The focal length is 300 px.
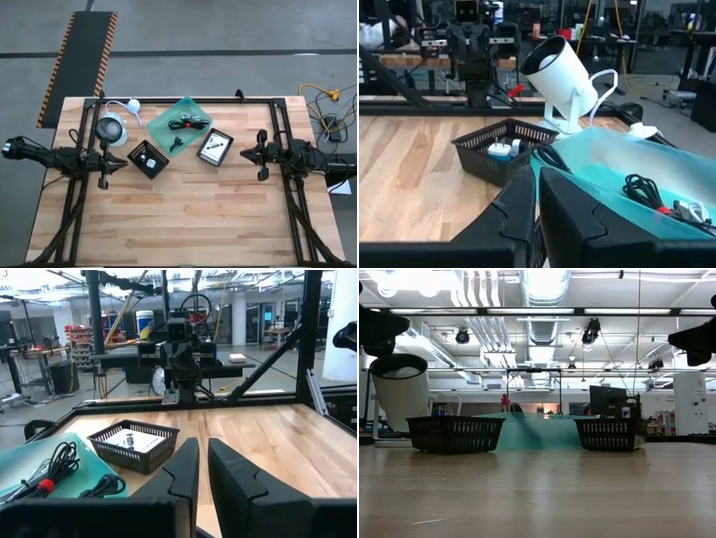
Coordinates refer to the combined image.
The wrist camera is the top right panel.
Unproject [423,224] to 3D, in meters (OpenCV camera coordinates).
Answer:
(-0.140, 0.111, 0.352)

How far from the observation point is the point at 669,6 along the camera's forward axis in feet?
13.724

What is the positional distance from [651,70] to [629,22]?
2.656 ft

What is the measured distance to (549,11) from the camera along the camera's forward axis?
4.061 metres

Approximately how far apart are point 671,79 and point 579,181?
4.767m

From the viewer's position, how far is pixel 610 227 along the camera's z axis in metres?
0.066

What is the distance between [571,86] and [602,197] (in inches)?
12.12

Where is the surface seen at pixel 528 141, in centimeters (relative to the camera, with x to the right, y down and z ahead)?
(-1.9, 1.3, 56.4)

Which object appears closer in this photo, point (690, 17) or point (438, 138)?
point (438, 138)

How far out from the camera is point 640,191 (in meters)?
0.435

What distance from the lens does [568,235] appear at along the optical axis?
7.4cm

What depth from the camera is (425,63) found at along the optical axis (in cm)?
164.5

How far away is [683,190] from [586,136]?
166mm

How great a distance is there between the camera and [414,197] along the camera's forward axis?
1.320ft

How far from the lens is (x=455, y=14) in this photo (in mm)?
537

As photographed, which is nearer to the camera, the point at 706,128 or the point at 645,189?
the point at 645,189

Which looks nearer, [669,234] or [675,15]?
[669,234]
